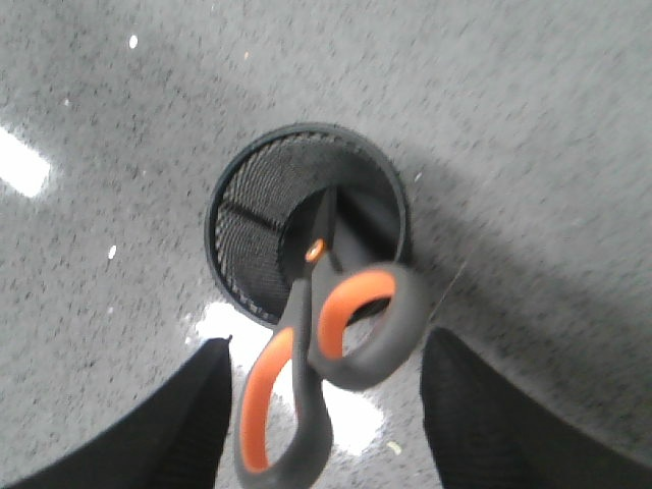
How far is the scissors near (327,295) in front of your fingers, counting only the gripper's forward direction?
Approximately 0.035 m
